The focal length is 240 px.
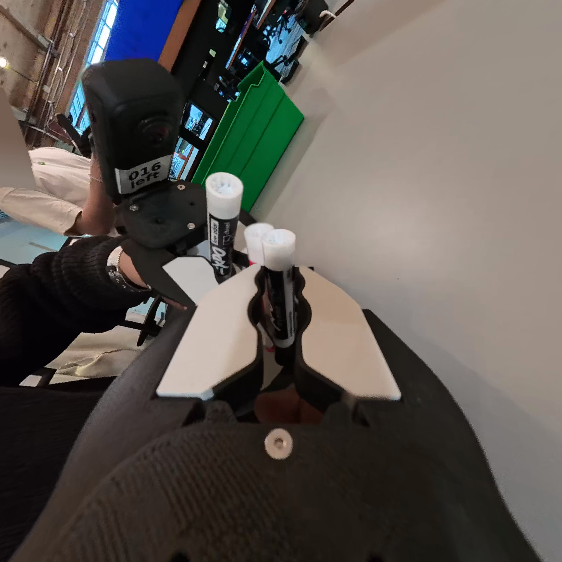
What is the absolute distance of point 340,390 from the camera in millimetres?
66

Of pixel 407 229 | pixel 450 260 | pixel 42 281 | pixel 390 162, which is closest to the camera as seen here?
pixel 450 260

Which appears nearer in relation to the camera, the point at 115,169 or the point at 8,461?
the point at 115,169

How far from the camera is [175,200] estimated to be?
18.5cm

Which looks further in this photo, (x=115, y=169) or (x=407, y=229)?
(x=407, y=229)

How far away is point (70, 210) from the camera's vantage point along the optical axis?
2.691ft

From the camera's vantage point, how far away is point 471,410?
11.2 centimetres

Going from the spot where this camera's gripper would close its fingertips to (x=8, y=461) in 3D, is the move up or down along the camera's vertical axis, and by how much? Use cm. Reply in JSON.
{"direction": "down", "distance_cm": 15.6}

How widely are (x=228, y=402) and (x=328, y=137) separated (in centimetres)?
35.3

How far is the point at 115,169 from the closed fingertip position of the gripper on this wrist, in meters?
0.119

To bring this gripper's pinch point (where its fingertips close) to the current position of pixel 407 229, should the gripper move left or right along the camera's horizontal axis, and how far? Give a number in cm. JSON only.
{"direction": "right", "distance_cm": 9.4}

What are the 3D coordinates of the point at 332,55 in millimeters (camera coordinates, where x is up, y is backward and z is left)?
(405, -424, -92)

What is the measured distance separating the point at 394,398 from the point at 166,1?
34.74 inches

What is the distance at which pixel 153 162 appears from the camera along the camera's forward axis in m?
0.159

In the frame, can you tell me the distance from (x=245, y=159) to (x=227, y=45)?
2.395 feet

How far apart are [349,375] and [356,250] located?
0.511ft

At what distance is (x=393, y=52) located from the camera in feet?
0.892

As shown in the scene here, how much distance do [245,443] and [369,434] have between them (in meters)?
0.028

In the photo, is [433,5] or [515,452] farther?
[433,5]

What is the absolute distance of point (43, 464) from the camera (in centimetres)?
20.3

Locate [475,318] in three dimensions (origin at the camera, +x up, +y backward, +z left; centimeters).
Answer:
(-2.0, -12.3, -10.2)

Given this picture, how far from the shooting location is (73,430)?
0.233m

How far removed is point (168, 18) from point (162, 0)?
2.8 cm

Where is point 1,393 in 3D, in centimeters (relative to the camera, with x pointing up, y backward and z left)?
(-11.2, -23.5, 27.9)

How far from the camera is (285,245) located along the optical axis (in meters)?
0.121

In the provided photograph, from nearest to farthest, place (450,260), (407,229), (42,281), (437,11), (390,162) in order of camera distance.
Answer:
(450,260) → (407,229) → (390,162) → (437,11) → (42,281)

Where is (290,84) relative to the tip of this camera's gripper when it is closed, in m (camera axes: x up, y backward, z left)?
(0.473, -0.429, -0.024)
